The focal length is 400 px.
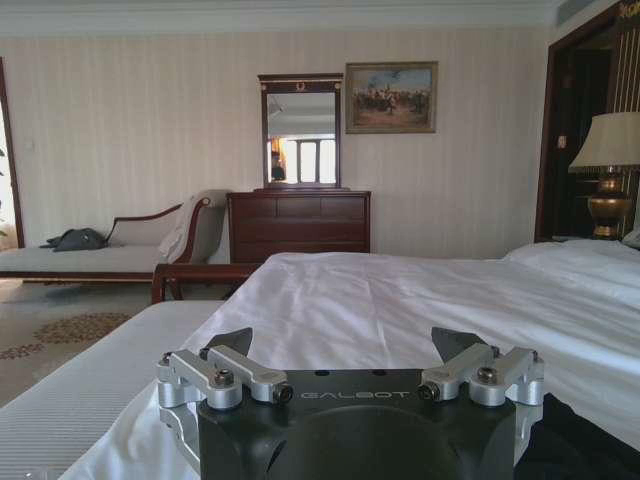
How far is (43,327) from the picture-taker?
2.609 m

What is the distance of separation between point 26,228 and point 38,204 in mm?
264

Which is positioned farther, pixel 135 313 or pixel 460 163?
pixel 460 163

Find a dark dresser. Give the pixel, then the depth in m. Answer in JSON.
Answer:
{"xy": [298, 224], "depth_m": 3.150}

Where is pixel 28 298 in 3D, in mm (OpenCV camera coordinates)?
(-2421, 449, 3242)

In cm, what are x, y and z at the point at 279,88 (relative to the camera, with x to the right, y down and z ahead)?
(-35.8, -134.2, 339.1)

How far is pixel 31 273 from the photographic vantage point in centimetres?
301.4

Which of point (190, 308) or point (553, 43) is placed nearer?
point (190, 308)

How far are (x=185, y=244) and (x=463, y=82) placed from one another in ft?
8.832

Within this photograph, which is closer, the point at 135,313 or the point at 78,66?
the point at 135,313

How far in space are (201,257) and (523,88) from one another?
10.132 feet

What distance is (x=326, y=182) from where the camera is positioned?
139.54 inches

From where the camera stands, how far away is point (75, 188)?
3.617 meters

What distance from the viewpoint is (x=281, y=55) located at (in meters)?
3.413

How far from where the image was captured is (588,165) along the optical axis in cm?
222.9

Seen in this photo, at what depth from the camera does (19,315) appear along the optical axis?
2854 millimetres

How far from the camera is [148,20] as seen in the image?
339.4 centimetres

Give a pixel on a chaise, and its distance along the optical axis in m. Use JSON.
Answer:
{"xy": [120, 255], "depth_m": 3.070}

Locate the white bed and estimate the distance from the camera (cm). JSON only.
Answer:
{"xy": [419, 300], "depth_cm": 104.7}

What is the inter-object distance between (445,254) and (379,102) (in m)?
1.487
